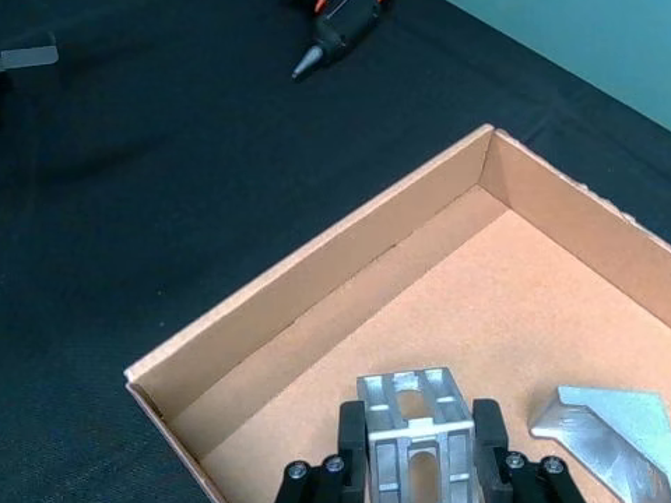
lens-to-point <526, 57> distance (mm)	372
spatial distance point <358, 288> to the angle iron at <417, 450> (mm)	115
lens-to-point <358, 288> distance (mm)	259
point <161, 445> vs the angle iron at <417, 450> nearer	angle iron at <417, 450>
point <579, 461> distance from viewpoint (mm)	213
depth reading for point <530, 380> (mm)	233
